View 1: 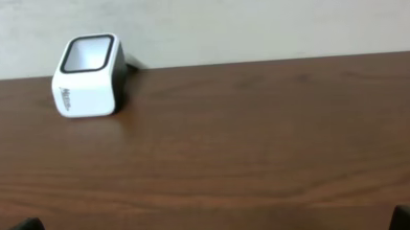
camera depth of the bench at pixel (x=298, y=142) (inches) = 15.6
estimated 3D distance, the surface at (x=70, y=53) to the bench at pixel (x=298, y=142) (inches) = 13.9
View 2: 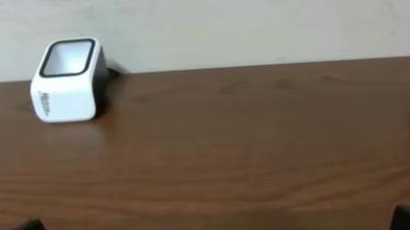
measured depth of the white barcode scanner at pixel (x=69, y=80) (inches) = 18.3
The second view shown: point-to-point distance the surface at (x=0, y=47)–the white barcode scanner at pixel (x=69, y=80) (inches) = 9.2
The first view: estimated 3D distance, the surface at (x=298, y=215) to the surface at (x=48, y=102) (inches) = 17.3
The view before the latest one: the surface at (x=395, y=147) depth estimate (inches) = 14.6
